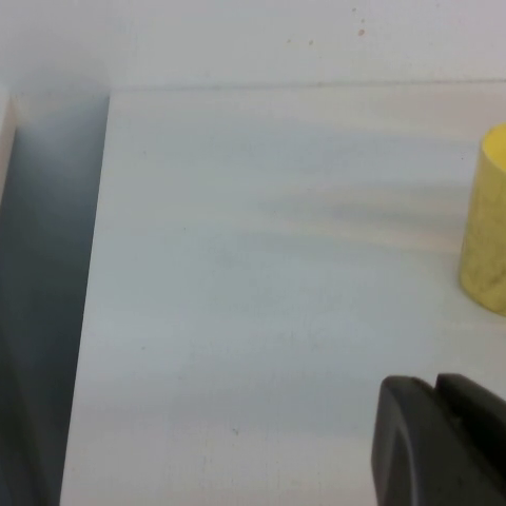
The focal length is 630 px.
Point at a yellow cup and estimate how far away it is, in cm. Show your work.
Position in the image: (494, 227)
Endpoints: (488, 131), (488, 309)
Span in pixels = 309 - 131 = 178 px
True span ≈ 9.4 cm
Distance = focal length * true span / span in pixels = 630 * 9.4 / 178 = 33.3 cm
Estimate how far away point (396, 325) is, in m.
0.351
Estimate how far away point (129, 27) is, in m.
0.560
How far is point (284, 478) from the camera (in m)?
0.279
